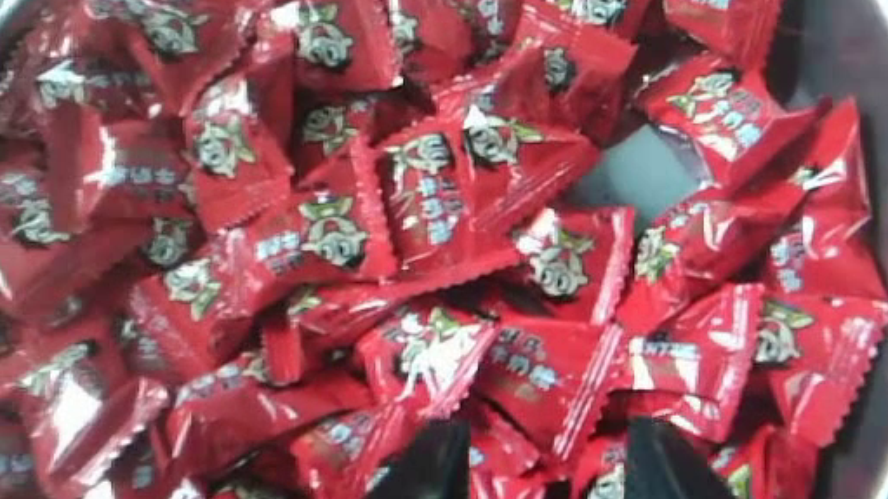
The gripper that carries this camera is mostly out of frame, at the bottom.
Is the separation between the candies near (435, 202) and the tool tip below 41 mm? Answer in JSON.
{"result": false}
